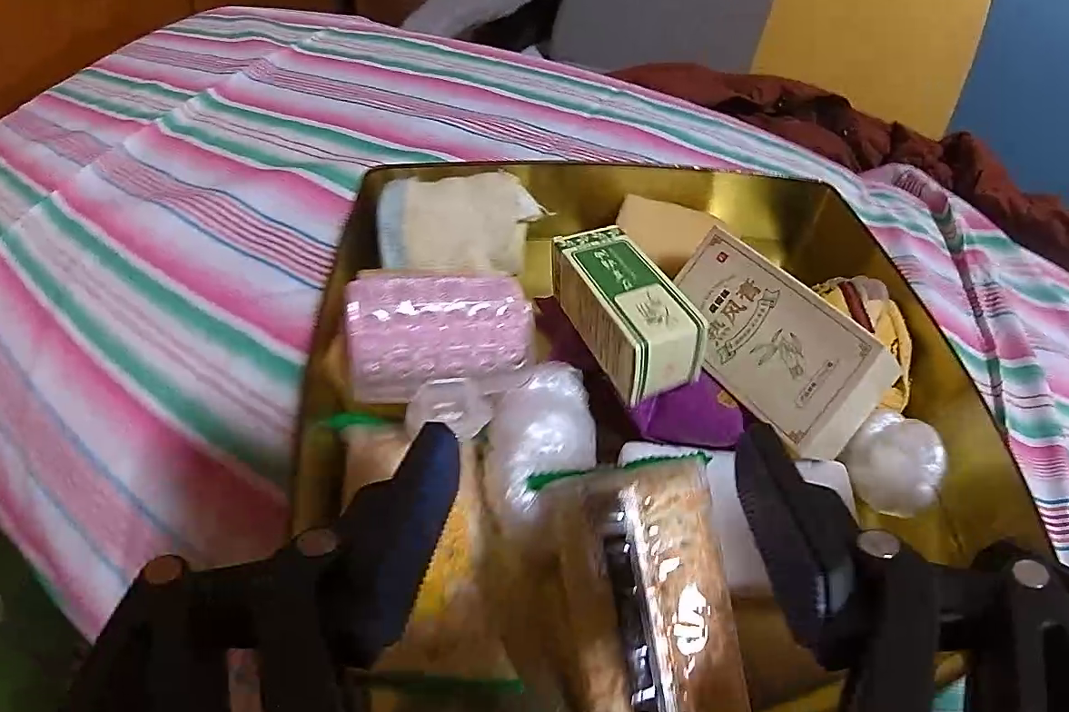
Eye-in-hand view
Assuming grippers parked at each side edge of the image and the closer one picks things up, will the left gripper pick up the white wrapped ball? -> No.
In the camera view, does sliding the pink roller toward the white wrapped ball mean moving it right or left? -> Right.
Asked which side of the pink roller the cracker packet at column 655, row 593 is on, which answer would be the truth, right or left? -> Right.
